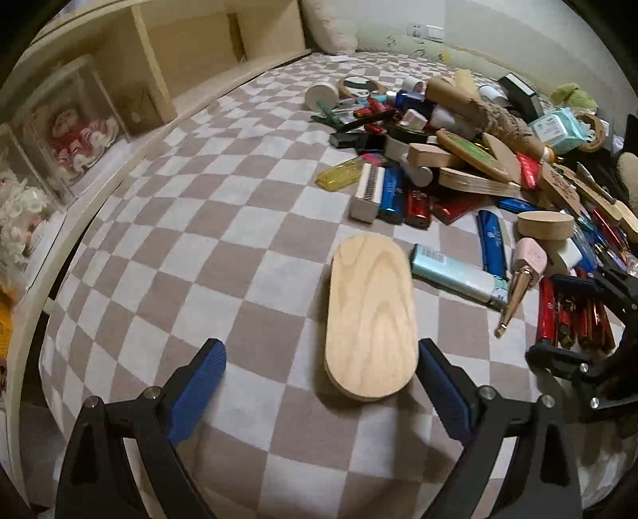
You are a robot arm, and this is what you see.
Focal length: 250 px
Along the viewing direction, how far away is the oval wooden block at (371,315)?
10.9 cm
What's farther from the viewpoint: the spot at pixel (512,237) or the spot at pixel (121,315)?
the spot at pixel (512,237)
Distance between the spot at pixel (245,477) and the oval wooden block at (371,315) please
10.4 cm
